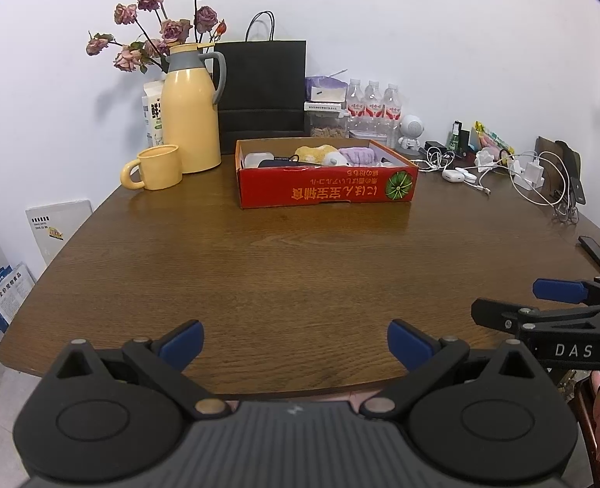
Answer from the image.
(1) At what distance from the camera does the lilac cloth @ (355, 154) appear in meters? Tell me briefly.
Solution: Estimated at 0.613 m.
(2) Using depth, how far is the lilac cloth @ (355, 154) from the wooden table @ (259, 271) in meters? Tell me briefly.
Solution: approx 0.396 m
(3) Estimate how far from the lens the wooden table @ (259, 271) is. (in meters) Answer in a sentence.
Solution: It's 0.341 m away.
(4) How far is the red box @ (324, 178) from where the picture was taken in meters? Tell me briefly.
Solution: Close to 0.467 m.
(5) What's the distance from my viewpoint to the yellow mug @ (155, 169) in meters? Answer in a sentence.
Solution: That's 0.525 m.
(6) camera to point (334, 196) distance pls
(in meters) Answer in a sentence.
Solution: I'd estimate 0.490 m.
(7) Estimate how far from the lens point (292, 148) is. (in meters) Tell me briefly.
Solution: Looks like 0.650 m.
